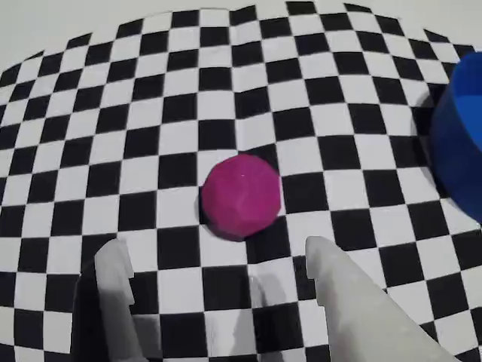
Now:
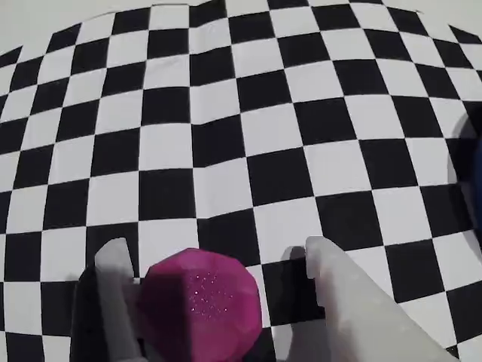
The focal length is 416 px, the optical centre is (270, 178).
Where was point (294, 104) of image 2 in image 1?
[305, 80]
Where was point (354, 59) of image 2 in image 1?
[348, 52]
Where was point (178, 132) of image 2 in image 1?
[225, 96]
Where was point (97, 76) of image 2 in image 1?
[161, 58]
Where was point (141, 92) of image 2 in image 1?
[197, 70]
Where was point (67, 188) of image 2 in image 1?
[143, 131]
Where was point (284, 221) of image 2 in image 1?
[296, 151]
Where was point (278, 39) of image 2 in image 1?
[294, 37]
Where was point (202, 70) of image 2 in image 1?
[240, 56]
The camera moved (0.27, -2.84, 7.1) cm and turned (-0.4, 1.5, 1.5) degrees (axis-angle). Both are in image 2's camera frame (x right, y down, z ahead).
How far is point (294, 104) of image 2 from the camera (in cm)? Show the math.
Match in image 1: (305, 80)
Lens distortion: small
Without the rotation = (305, 80) rotated by (0.4, -1.5, -1.5) degrees = (291, 76)
Disparity in y = 76 - 104 = -28 px
Pixels from centre = 76 - 178 = -102 px
Depth = (focal length · move down - pixels from centre · move ahead) / disparity = (416 · (-2.84) - (-102) · 7.1) / (-28) = (-1181.44 - (-724.2)) / (-28) = -457.24 / (-28) = 16.3 cm
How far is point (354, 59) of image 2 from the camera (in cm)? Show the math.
Match in image 1: (348, 52)
Lens distortion: too large to triangulate
Depth ≈ 16.6 cm
